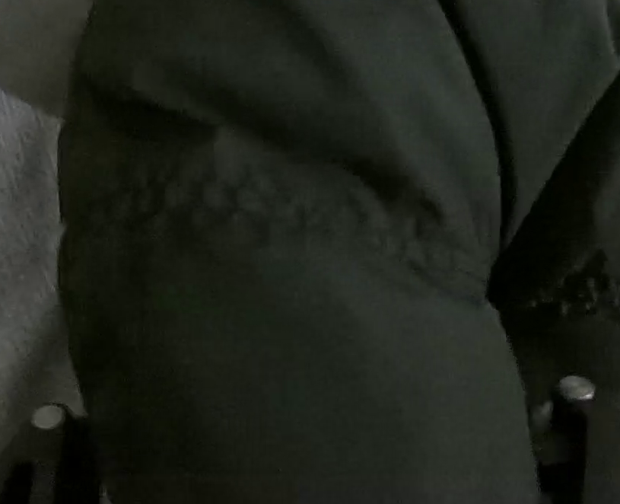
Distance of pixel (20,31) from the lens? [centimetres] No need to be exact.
12 cm
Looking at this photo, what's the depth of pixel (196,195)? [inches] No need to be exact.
3 in
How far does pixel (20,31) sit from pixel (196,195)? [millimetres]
102 mm
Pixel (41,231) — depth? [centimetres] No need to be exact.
12 cm
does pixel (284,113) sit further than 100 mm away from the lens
No
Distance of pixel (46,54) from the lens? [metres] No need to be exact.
0.12 m
